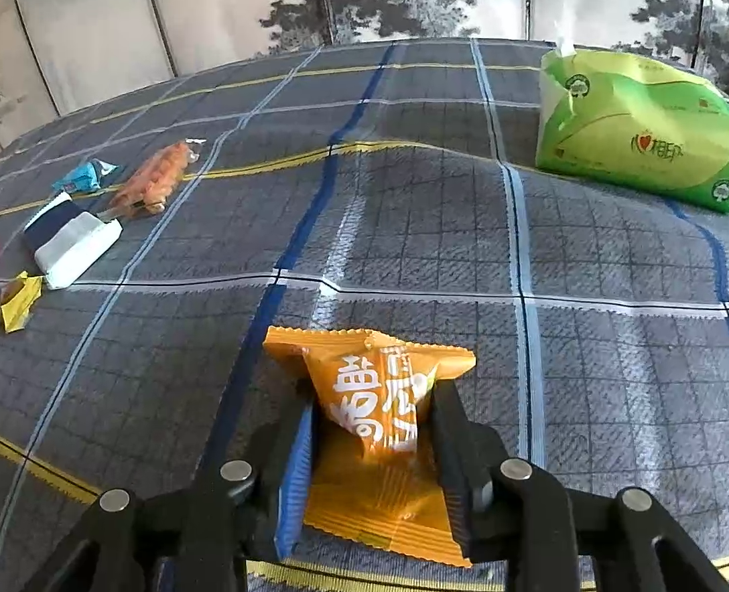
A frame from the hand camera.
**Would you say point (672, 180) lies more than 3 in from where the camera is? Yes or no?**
yes

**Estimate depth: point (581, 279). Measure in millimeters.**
Approximately 159 mm.

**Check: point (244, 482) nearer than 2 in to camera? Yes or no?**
no

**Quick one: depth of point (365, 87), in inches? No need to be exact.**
I'd say 14 in.

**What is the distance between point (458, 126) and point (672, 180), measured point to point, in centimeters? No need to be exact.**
Close to 15 cm.

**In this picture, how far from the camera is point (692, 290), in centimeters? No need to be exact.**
Maybe 14 cm.

